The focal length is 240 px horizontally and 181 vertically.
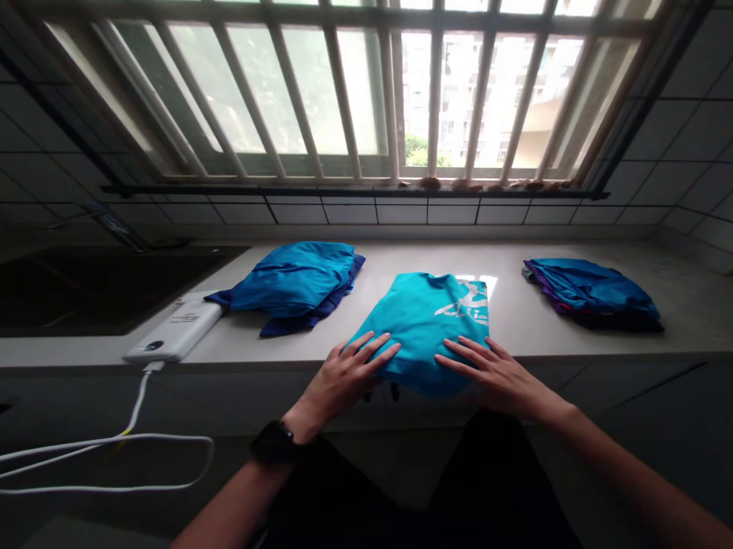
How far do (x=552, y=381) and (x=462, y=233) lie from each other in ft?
1.890

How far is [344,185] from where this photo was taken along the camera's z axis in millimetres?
695

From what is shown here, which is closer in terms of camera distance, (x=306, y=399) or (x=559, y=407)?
(x=559, y=407)

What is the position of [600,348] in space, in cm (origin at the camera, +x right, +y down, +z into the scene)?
(37.3, 15.8, 30.3)

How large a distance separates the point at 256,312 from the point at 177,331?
0.350 ft

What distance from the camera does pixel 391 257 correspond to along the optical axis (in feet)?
2.235

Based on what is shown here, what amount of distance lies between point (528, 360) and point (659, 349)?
0.212m

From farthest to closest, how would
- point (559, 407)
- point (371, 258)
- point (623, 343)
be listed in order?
point (371, 258) → point (623, 343) → point (559, 407)

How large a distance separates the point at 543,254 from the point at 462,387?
0.548m

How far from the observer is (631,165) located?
484 millimetres

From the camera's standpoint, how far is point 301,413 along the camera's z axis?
31.6 cm

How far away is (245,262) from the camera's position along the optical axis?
704 millimetres

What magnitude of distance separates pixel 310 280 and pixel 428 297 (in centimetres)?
22.1

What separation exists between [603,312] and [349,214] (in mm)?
693

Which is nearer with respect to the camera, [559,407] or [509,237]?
[559,407]

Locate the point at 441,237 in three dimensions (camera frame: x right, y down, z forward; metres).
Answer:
(0.240, -0.159, 0.743)

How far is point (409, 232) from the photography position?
0.761 metres

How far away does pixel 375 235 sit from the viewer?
2.591 ft

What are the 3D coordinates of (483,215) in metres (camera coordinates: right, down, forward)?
(0.347, -0.235, 0.666)

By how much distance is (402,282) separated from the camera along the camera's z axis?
50.3cm

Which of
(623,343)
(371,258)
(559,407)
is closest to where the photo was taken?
(559,407)

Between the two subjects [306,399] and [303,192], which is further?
[303,192]

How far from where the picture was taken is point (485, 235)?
2.344ft
